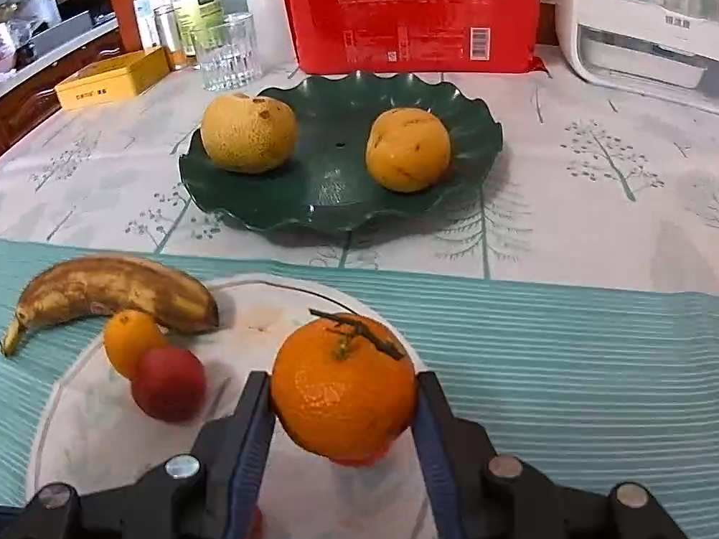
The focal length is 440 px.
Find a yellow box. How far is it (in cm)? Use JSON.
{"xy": [111, 81], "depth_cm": 54.3}
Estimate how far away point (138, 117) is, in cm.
48.0
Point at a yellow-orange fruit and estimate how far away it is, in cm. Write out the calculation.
Position in the image: (407, 147)
Edge pixels: (365, 150), (452, 150)
Size in the image = 452 - 365 = 87 px
Physical size ≈ 5.4 cm
Distance = focal length · physical size / size in the image = 440 · 5.4 / 87 = 27.3 cm
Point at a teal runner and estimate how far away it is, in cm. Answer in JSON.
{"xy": [663, 384], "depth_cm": 16.1}
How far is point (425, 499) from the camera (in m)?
0.147
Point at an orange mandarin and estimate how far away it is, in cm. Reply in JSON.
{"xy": [341, 384], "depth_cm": 10.1}
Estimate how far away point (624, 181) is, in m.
0.275
